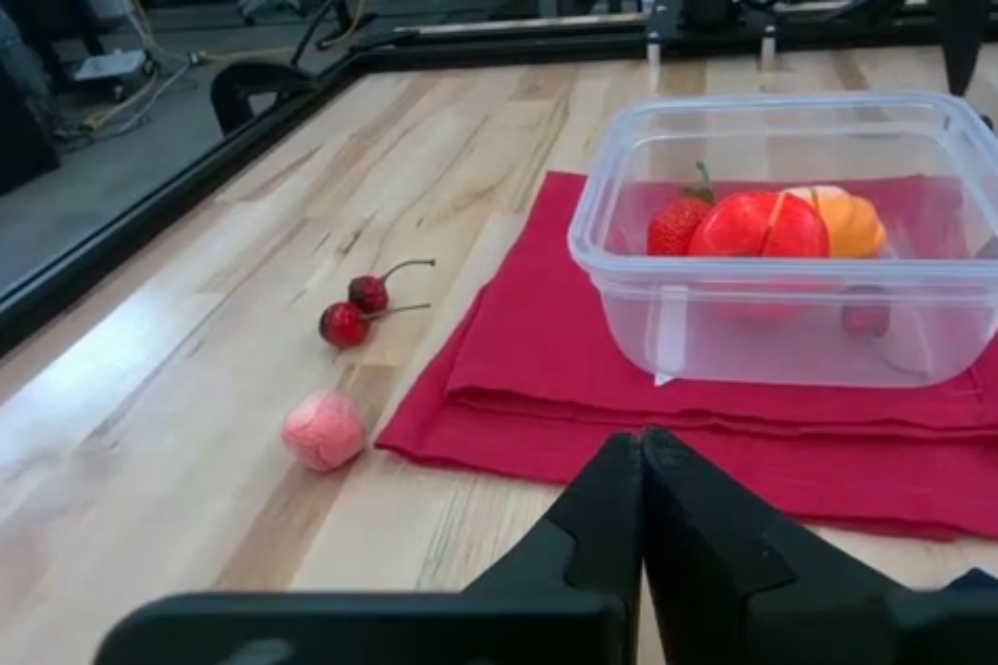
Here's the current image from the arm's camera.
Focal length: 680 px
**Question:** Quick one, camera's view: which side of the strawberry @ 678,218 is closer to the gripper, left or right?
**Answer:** left

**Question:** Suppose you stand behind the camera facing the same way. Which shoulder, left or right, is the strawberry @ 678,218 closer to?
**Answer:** right

